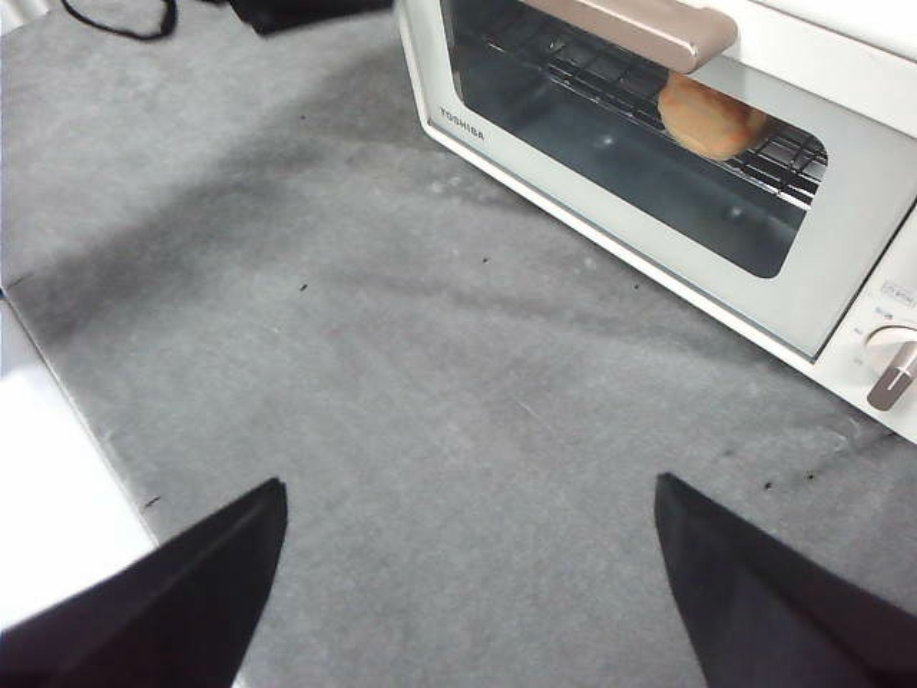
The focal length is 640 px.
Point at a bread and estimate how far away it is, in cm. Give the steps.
Position in the image: (714, 125)
Opposite edges: (658, 99), (754, 144)
Size in pixels = sqrt((754 - 658)^2 + (144 - 99)^2) = 106 px
Real size: about 5.1 cm
Distance = focal length * real size / size in pixels = 640 * 5.1 / 106 = 30.8 cm
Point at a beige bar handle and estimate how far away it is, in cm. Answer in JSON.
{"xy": [677, 35], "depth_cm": 22.4}
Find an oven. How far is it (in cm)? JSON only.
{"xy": [765, 208], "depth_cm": 40.1}
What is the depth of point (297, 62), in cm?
56.4
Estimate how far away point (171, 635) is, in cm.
8.4
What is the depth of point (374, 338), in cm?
40.3
